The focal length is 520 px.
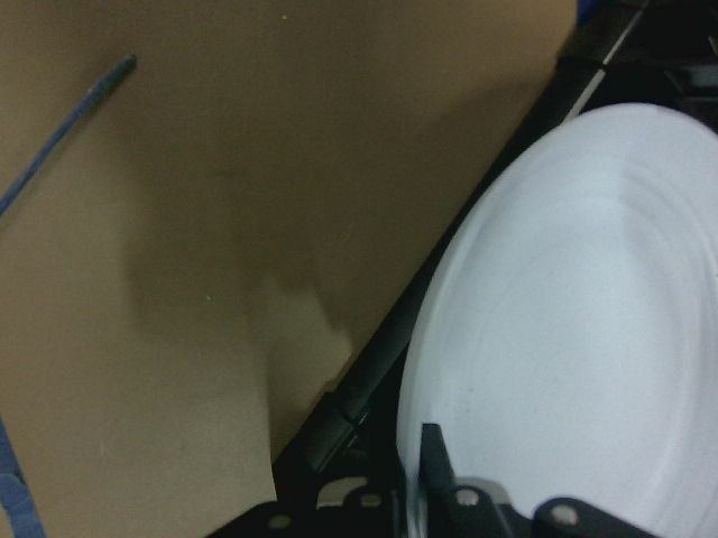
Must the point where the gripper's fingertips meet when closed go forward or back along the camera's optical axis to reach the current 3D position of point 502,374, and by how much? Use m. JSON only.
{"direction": "forward", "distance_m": 0.027}

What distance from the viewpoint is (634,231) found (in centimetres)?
19.7

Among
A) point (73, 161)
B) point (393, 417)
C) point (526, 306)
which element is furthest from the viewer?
point (393, 417)

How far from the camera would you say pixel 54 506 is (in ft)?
0.63

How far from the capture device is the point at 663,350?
0.21 m

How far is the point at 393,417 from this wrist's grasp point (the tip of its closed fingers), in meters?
0.05

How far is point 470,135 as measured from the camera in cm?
20.2

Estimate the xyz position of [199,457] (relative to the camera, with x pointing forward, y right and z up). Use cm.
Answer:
(20.5, -6.4, -7.4)

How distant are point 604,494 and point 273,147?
18.8cm

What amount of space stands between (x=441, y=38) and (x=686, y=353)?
161mm

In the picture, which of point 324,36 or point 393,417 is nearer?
point 324,36

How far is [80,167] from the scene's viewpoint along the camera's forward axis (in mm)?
167

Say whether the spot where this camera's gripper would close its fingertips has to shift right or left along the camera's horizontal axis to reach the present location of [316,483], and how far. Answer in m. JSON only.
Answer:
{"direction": "left", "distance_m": 0.030}

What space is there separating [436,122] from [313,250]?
2.65 inches

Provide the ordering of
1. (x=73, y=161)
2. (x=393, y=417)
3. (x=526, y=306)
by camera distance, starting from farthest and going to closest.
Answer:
(x=393, y=417)
(x=526, y=306)
(x=73, y=161)

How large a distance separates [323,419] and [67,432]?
0.307ft

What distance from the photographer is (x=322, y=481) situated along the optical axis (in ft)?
0.68

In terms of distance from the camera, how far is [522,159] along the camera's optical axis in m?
0.17

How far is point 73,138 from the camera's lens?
0.16 m

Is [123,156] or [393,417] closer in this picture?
[123,156]

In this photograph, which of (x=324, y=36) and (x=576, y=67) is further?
(x=576, y=67)

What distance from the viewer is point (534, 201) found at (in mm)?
177

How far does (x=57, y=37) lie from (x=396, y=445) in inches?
6.18

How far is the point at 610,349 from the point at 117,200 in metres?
0.19

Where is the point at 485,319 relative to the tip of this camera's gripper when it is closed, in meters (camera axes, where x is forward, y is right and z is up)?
(0.022, 0.031, 0.040)

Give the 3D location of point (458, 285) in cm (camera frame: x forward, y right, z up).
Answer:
(17.4, 3.2, -0.5)

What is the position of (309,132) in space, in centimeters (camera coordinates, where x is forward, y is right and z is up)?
(18.5, -1.9, 4.9)
